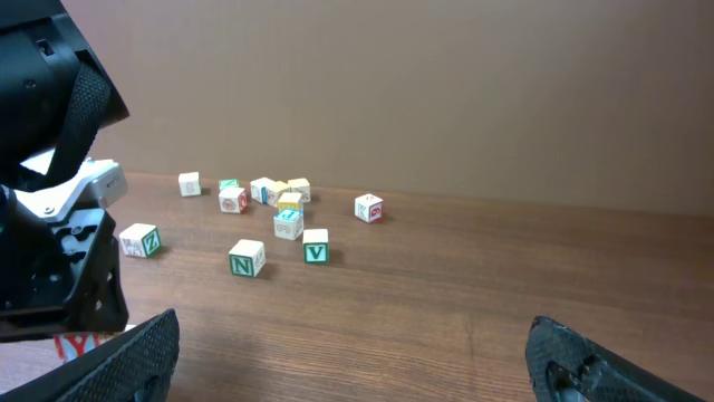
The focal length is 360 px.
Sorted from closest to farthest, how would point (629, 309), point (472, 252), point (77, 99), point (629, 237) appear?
point (77, 99) < point (629, 309) < point (472, 252) < point (629, 237)

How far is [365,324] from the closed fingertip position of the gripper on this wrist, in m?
0.271

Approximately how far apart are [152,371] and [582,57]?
0.613 m

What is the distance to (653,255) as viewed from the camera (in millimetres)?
470

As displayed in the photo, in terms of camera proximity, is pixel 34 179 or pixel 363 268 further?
pixel 363 268

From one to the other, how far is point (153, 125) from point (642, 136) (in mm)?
811

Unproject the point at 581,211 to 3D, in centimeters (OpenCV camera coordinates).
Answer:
(36.9, 1.8, 58.1)

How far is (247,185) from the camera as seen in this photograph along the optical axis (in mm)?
646

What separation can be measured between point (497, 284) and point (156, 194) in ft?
1.791

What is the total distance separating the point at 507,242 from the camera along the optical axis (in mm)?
489

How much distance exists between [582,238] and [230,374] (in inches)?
18.94

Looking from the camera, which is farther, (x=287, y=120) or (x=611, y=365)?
(x=287, y=120)

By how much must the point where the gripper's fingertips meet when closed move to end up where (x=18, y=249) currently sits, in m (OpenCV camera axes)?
(-0.173, -0.009, 0.090)

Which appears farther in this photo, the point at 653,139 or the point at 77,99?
the point at 653,139

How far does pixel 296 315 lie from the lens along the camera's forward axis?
0.359 meters

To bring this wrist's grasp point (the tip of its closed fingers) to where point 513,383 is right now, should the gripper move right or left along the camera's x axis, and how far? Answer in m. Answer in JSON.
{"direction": "right", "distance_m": 0.132}

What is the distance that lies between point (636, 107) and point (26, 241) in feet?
2.272

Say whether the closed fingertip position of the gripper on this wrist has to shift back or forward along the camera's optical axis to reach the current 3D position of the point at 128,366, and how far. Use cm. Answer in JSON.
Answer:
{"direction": "back", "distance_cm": 2.1}

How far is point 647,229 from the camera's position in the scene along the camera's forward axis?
53.2cm

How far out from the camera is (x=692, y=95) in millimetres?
506

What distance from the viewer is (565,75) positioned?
0.520 m

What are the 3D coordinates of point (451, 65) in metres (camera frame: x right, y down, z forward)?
(0.146, -0.201, 0.538)

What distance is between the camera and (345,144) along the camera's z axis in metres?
0.618

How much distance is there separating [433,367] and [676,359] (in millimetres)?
221

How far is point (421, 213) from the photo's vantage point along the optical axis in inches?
22.19

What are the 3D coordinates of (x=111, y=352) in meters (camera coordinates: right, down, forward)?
(-0.047, 0.030, 0.070)

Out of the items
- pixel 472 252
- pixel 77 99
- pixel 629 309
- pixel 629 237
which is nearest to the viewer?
pixel 77 99
